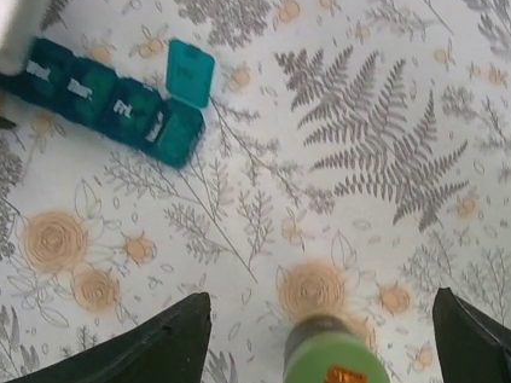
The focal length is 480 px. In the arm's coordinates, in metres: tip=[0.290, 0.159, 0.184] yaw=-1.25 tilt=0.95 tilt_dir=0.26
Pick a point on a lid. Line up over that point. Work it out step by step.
Lid: pixel (335, 381)
Where the gripper would land: (303, 289)
Gap right in the image ≈ 0.010 m
Gap up in the image ≈ -0.038 m
Image right, in the arm's axes = (cos(yaw), sin(yaw)) = (cos(-1.25), sin(-1.25)) = (0.315, -0.949)
Image up, in the arm's axes = (-sin(yaw), cos(yaw)) = (0.949, 0.315)
Move = gap right × image right + gap up × image up = 0.010 × (0.315, -0.949) + (-0.038) × (0.949, 0.315) = (-0.033, -0.021) m
New position = tip + move = (0.290, 0.159) + (-0.033, -0.021) = (0.257, 0.138) m
Length of the move = √((-0.033)² + (-0.021)²) = 0.039 m
Lined up to begin with (within 0.02 m)? 0.039 ≥ 0.02, so no
